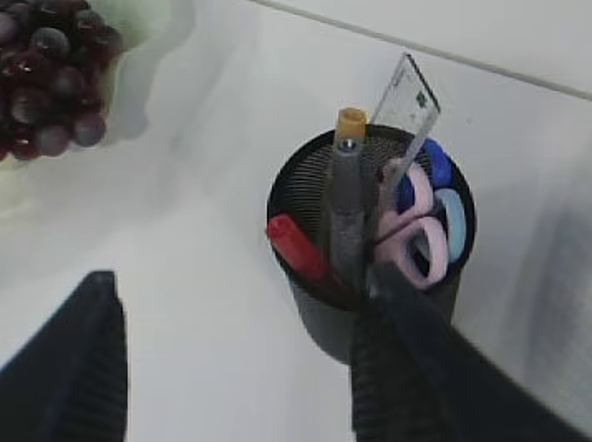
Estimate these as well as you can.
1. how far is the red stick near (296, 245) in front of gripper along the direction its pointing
approximately 15.8 cm
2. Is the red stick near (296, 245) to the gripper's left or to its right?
right
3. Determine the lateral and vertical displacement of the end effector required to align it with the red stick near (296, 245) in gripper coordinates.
2.5 cm right / 9.6 cm down
